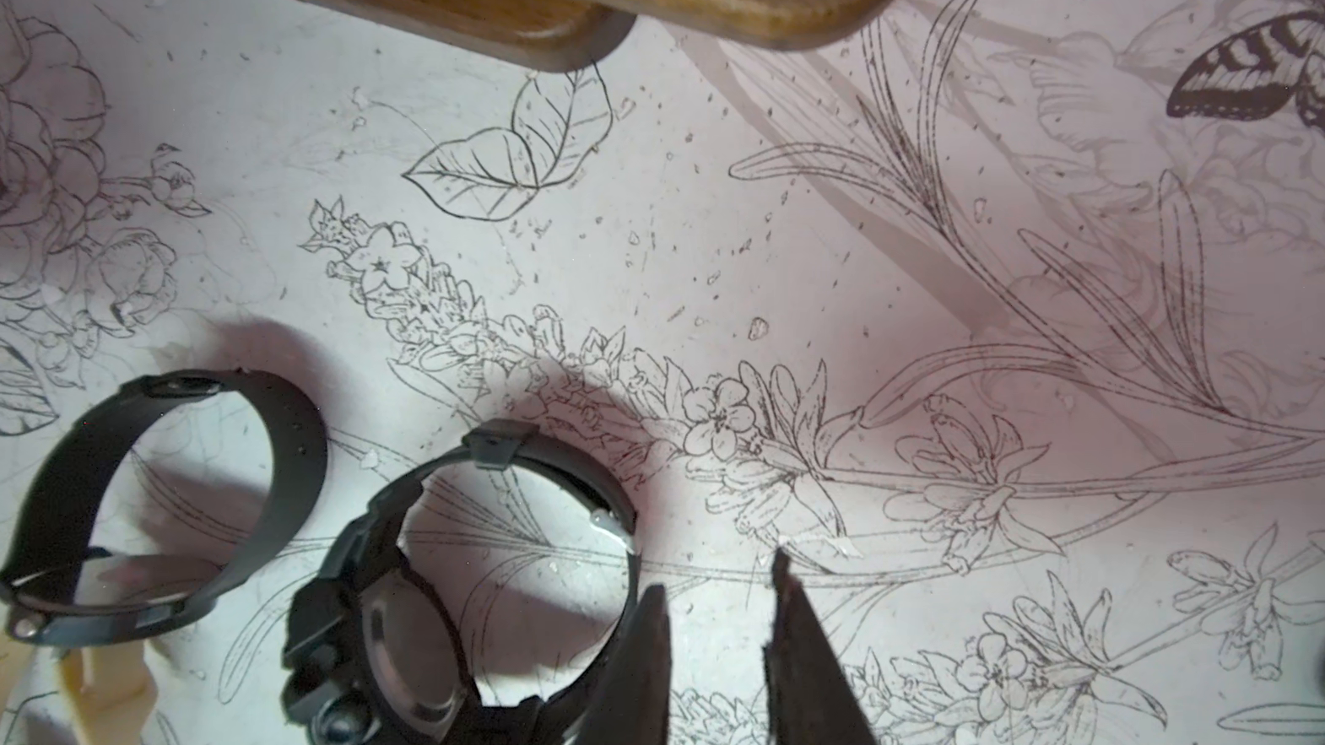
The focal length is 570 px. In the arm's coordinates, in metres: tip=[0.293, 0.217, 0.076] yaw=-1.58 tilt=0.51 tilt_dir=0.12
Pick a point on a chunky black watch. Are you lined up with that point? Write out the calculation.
Chunky black watch: pixel (382, 696)
Spot straight below the gripper: (739, 496)
Offset right in the image ≈ -0.077 m
Offset up in the image ≈ -0.032 m
Image right, in the arm's axes = (cos(yaw), sin(yaw)) = (cos(-1.58), sin(-1.58)) = (-0.009, -1.000)
Image up, in the arm's axes = (-sin(yaw), cos(yaw)) = (1.000, -0.009)
Move = offset right × image right + offset up × image up = -0.077 × (-0.009, -1.000) + (-0.032) × (1.000, -0.009) = (-0.031, 0.077) m
Goal = tip + move = (0.293, 0.217) + (-0.031, 0.077) = (0.262, 0.294) m
Length of the move = √((-0.031)² + 0.077²) = 0.083 m
Lined up (within 0.02 m)? 0.083 ≥ 0.02, so no
